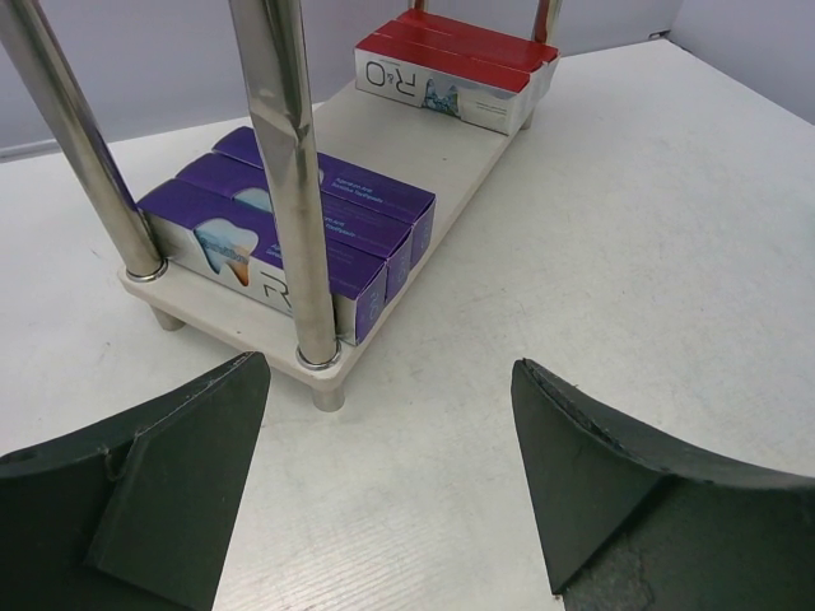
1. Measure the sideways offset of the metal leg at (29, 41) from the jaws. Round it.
left 18 centimeters
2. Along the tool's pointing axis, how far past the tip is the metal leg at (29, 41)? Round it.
17 centimeters
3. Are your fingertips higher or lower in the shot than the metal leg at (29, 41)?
lower
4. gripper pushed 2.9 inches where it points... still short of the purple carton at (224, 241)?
yes
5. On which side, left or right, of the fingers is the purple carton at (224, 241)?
left
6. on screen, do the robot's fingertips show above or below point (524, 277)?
below
